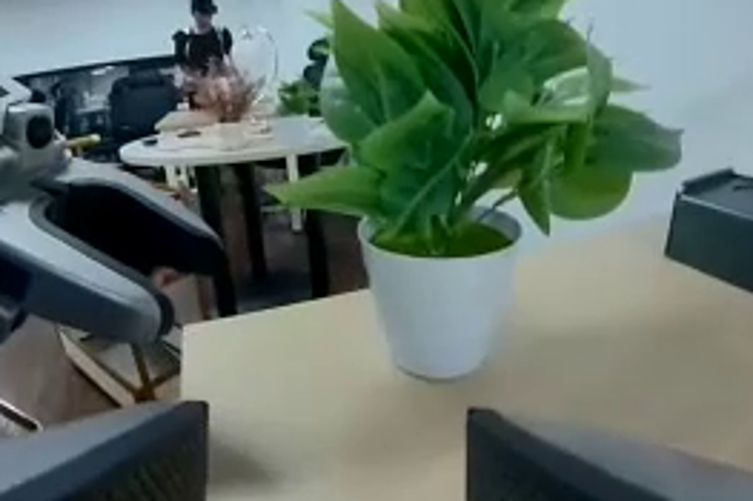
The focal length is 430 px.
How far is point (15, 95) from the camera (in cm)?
20.2
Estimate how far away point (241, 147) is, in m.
1.16
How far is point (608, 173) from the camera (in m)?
0.20
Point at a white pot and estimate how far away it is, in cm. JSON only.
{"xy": [442, 296], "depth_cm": 23.2}
